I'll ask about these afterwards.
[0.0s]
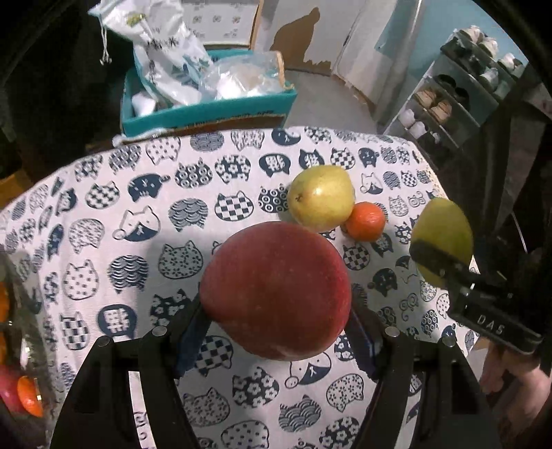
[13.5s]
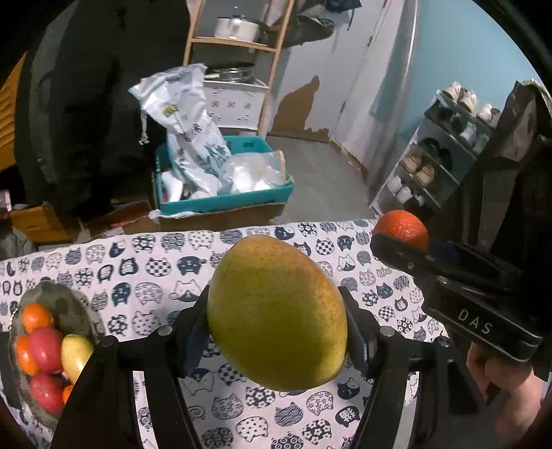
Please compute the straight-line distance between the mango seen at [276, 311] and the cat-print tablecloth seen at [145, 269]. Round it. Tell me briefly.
Roughly 29 cm in a straight line.

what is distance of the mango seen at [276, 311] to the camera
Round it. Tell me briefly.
7 cm.

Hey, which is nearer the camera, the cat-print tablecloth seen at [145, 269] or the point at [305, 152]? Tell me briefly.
The cat-print tablecloth seen at [145, 269] is closest.

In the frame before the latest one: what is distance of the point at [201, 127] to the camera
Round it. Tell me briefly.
It's about 34 cm away.

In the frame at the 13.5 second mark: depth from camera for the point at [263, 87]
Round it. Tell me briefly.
That's 56 cm.

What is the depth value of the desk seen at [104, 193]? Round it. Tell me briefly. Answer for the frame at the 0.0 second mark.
Its depth is about 17 cm.

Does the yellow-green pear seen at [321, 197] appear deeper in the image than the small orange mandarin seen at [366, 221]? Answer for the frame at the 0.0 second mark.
no

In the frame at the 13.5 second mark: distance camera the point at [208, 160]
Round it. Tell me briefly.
Around 48 cm.

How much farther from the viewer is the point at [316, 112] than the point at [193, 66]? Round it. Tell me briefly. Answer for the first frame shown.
Around 70 cm deeper.

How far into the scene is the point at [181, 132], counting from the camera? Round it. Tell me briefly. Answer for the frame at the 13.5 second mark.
Its depth is about 40 cm.

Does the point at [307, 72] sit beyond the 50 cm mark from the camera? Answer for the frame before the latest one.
yes

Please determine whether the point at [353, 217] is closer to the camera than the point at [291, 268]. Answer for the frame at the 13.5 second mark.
no

